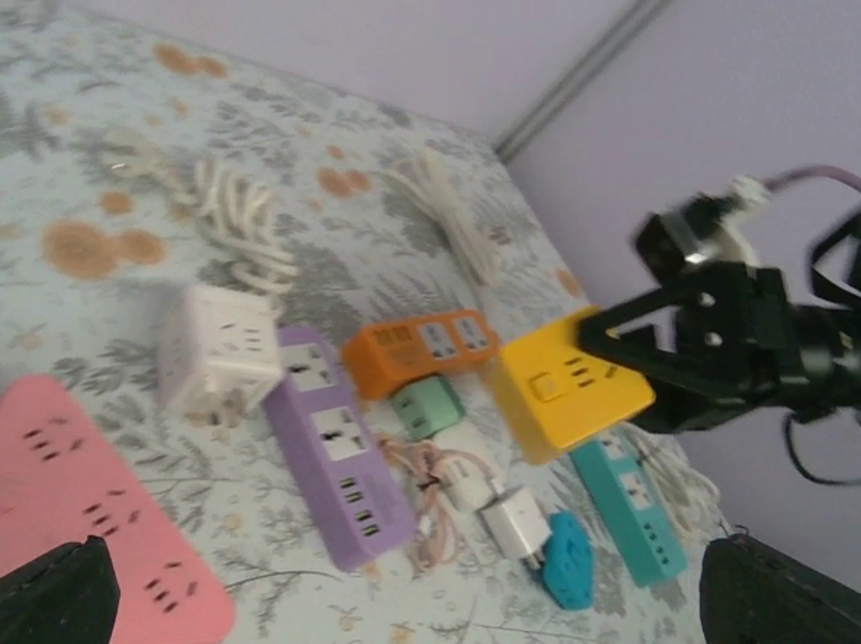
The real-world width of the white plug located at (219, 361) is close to 7.6 centimetres.
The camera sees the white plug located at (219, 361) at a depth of 34.1 centimetres.
